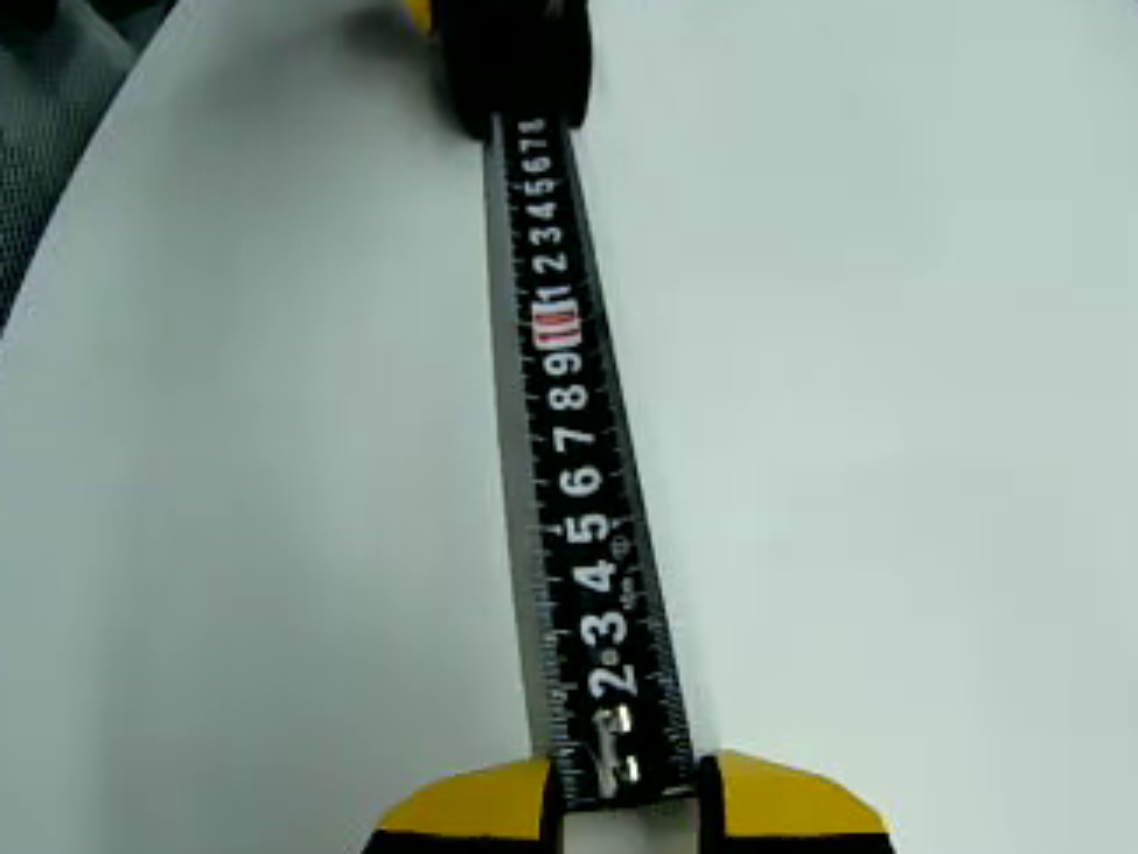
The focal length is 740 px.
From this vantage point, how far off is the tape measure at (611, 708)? Approximately 12.1 centimetres.
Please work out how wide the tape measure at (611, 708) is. Approximately 2.4 centimetres.
